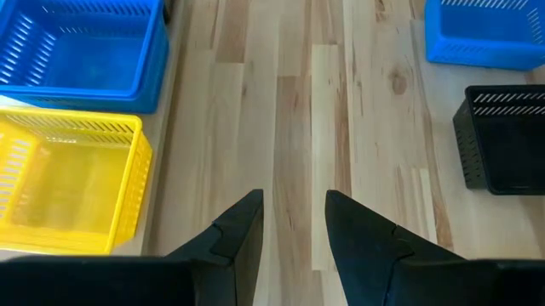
What vertical correction in the tool frame aligns the tool tip with the blue basket located at [485, 33]?
A: down: 8.5 centimetres
B: up: 8.5 centimetres
B
Could you estimate how far the yellow basket located at [77, 153] is from the fingertips of the gripper?
A: 15.8 centimetres
B: 28.6 centimetres
C: 8.7 centimetres
D: 51.9 centimetres
B
gripper pushed 40 centimetres where it points... still short of the blue basket located at [485, 33]?
A: No
B: Yes
A
Need the left-right offset of the black basket located at [498, 120] wrt the fingertips.
A: left: 25.9 centimetres
B: right: 25.9 centimetres
B
